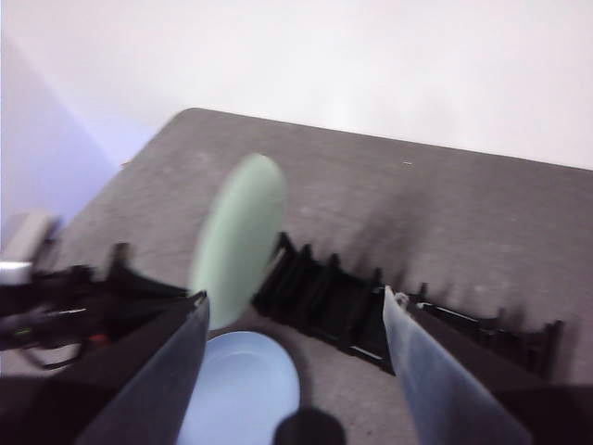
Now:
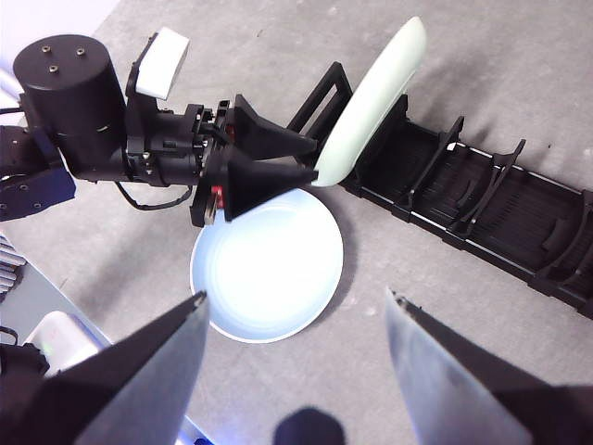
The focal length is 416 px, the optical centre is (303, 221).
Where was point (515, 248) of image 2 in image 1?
hidden
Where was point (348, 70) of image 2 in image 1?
[293, 235]
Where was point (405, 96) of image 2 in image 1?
[336, 254]
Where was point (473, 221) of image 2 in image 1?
hidden
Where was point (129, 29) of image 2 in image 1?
[111, 209]
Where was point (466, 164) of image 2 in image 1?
hidden
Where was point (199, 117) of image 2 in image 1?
moved
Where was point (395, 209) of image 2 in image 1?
[338, 345]
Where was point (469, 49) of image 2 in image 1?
[382, 216]
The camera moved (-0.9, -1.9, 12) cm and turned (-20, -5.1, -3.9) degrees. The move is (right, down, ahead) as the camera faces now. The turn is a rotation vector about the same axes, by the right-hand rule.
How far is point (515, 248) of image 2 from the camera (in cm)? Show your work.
Same point in image 1: hidden, so can't triangulate
Depth ~ 44.8 cm
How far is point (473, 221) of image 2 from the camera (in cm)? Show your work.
Same point in image 1: hidden, so can't triangulate
Depth ~ 43.4 cm
